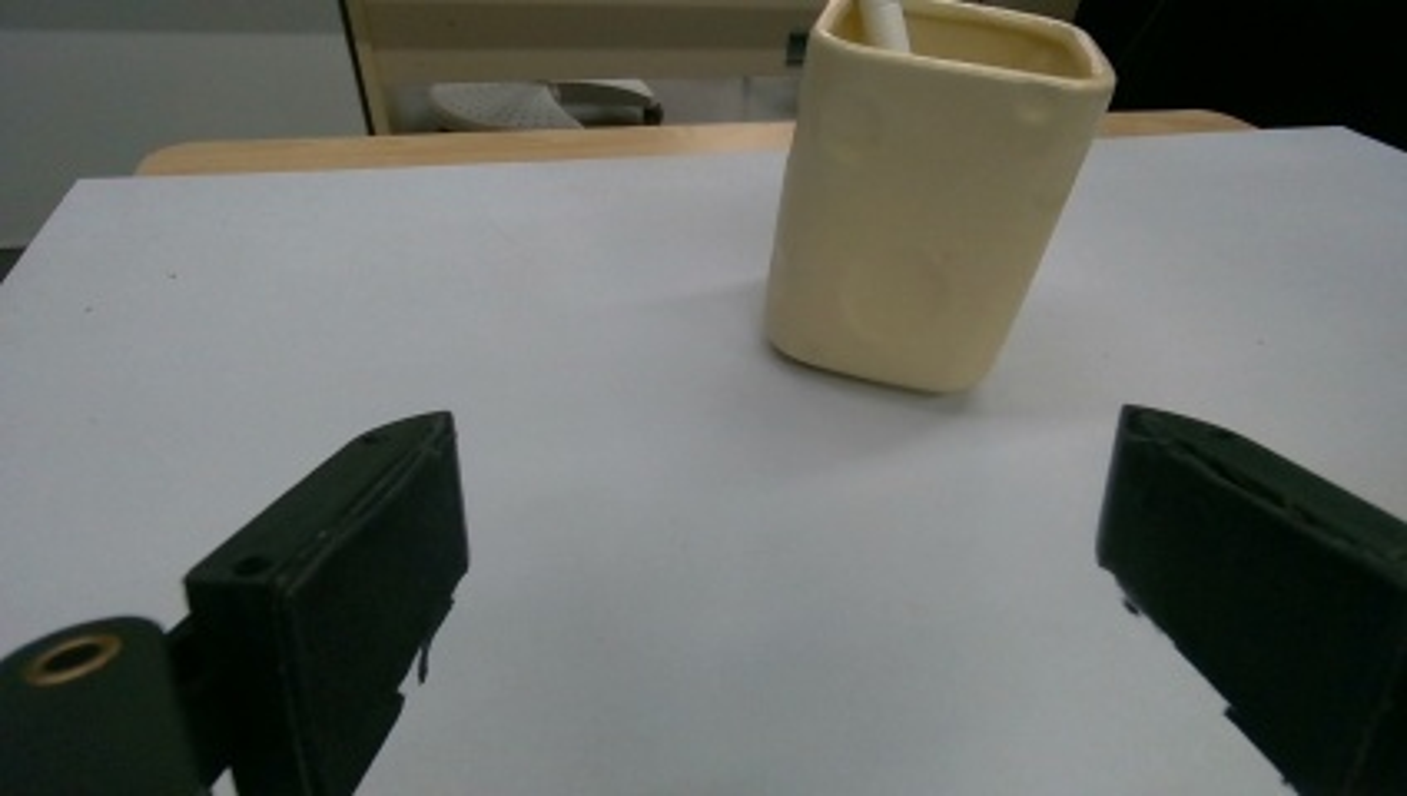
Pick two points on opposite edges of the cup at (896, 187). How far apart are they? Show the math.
Real size ≈ 7.9 cm
Opposite edges: (789, 168), (1057, 217)
Size in the image = sqrt((1057 - 789)^2 + (217 - 168)^2) = 272 px
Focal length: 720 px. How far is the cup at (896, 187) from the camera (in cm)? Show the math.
Distance = focal length * real size / size in the image = 720 * 7.9 / 272 = 20.9 cm
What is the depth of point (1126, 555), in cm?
8.7
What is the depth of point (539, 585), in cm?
18.6
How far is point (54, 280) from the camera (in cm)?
26.7
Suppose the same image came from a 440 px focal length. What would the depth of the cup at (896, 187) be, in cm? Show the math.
Distance = focal length * real size / size in the image = 440 * 7.9 / 272 = 12.8 cm
